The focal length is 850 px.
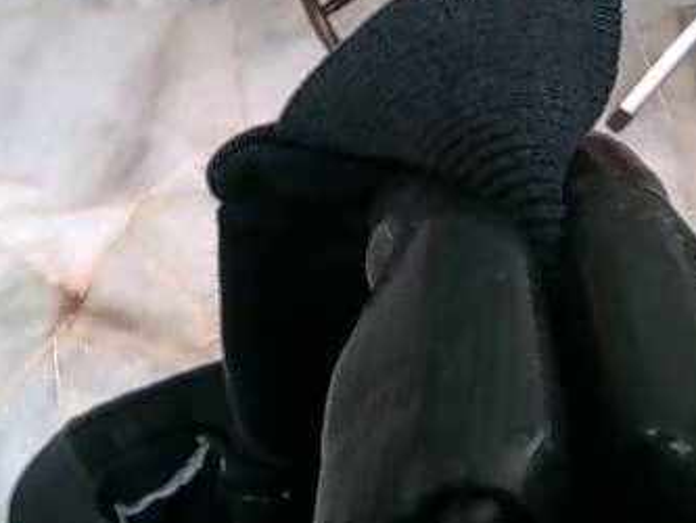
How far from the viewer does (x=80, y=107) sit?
3.446 ft

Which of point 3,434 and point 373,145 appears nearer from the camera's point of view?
point 373,145

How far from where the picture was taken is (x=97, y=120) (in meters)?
1.045

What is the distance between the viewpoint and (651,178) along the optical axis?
3.35 inches

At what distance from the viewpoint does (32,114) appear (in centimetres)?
103.8

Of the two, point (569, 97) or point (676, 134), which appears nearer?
point (569, 97)

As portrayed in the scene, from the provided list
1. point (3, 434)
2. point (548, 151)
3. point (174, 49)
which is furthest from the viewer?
point (174, 49)

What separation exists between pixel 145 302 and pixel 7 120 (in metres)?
0.294

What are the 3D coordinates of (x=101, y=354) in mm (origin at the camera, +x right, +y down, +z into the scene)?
(-261, 97, 928)

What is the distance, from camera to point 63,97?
1053 millimetres

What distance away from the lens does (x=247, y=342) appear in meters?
0.127

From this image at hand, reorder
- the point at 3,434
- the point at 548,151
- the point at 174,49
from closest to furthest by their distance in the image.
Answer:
the point at 548,151 → the point at 3,434 → the point at 174,49

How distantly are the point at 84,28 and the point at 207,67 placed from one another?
17.0 cm

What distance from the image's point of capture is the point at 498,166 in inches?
3.04

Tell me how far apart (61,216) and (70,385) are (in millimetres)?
200

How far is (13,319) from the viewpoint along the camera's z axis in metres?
0.933

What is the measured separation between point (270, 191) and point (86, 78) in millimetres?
1039

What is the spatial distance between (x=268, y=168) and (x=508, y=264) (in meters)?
0.044

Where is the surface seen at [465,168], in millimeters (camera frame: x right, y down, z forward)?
(11, -9, 79)

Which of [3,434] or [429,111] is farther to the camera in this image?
[3,434]

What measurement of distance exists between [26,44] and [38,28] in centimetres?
3.0

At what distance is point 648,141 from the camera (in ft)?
3.709

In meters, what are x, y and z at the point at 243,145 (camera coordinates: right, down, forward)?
(-0.012, -0.014, 0.101)
